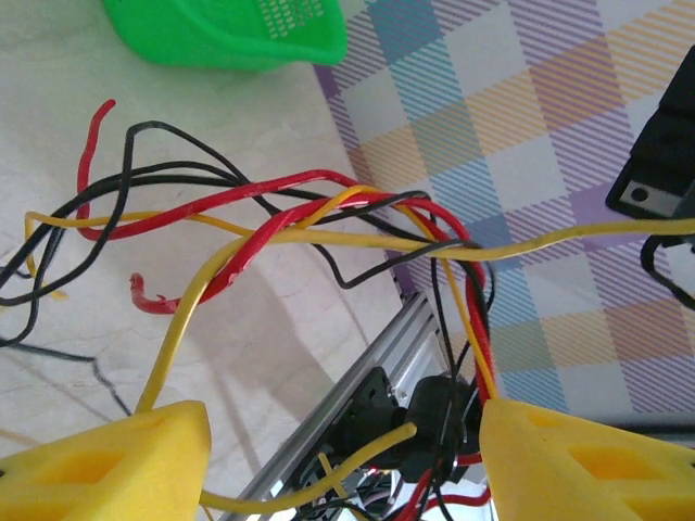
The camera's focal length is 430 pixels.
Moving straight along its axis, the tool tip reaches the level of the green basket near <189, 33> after 0.278 m.
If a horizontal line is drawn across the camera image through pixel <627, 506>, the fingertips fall above it.
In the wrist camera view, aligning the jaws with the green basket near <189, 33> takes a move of 0.109 m to the left and 0.087 m up.
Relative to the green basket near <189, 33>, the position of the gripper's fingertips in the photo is lower.
